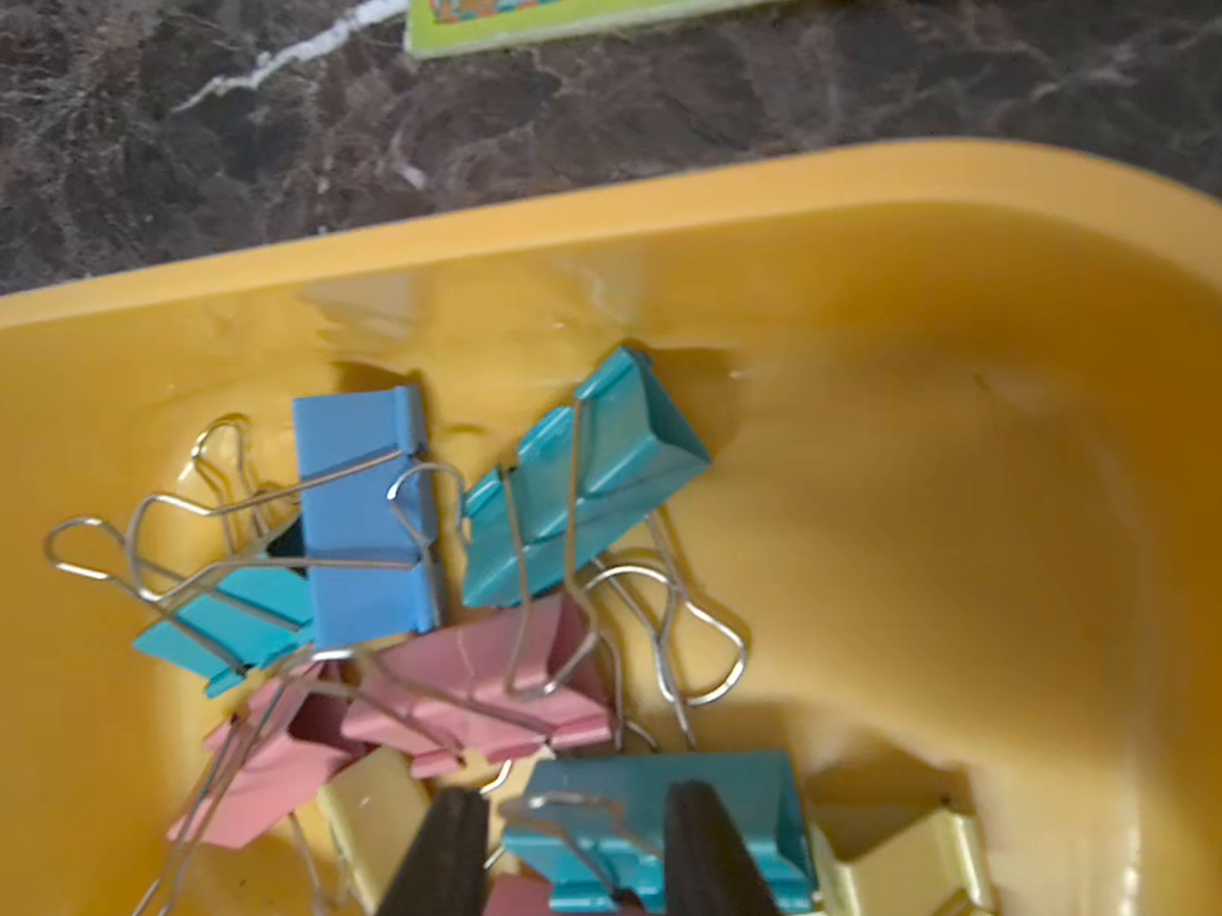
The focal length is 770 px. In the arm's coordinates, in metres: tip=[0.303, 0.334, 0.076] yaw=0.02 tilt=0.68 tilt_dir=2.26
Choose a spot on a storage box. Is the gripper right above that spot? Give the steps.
Storage box: at (542, 220)
Spot straight below the gripper: (706, 694)
Error right in the picture ≈ -0.001 m
Error up in the picture ≈ 0.070 m
Picture right, in the arm's axes = (cos(yaw), sin(yaw)) = (cos(0.02), sin(0.02)) = (1.000, 0.020)
Picture up, in the arm's axes = (-sin(yaw), cos(yaw)) = (-0.020, 1.000)
Move = error right × picture right + error up × picture up = -0.001 × (1.000, 0.020) + 0.070 × (-0.020, 1.000) = (-0.002, 0.070) m
New position = tip + move = (0.303, 0.334) + (-0.002, 0.070) = (0.301, 0.404) m
Distance to move = √((-0.002)² + 0.070²) = 0.070 m
Lined up (within 0.02 m)? 0.070 ≥ 0.02, so no
